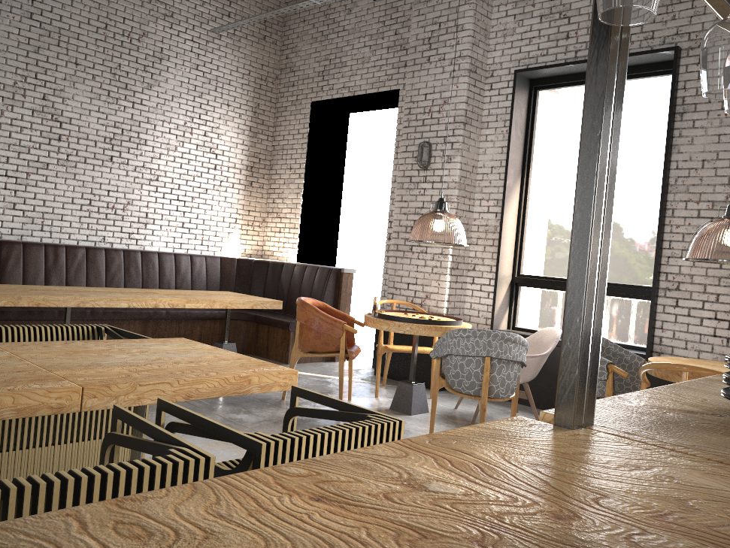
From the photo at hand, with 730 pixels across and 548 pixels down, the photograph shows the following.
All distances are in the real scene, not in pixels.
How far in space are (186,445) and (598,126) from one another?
1.41 metres

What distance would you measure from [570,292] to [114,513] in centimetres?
83

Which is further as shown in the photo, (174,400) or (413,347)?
(413,347)

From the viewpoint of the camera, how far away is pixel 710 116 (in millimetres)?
5543

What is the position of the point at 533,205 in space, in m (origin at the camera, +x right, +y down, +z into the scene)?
(1.76, -0.72, 6.98)

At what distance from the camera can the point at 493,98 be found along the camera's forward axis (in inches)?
276

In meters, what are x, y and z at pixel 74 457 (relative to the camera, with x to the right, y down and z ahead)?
(-1.55, 0.98, 3.56)

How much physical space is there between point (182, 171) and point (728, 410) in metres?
7.92

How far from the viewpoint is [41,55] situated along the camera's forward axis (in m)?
7.20

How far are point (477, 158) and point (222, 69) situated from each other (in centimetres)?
389

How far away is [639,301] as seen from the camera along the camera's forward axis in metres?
6.19

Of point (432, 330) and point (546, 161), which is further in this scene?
point (546, 161)

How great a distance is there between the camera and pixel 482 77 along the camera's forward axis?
704cm

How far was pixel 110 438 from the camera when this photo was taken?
2.21 meters

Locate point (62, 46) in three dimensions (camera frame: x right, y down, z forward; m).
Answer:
(-3.37, -2.54, 7.35)

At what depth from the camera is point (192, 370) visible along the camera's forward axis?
2.84 metres

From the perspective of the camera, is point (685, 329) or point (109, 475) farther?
point (685, 329)

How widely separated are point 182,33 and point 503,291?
5173mm

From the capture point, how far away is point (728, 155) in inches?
214

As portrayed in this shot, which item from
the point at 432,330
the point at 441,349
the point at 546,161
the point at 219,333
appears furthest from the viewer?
the point at 219,333

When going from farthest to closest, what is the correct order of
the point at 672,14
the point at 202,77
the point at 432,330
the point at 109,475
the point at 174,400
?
1. the point at 202,77
2. the point at 672,14
3. the point at 432,330
4. the point at 174,400
5. the point at 109,475

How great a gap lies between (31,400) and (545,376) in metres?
5.12

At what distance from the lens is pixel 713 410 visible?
1471 millimetres
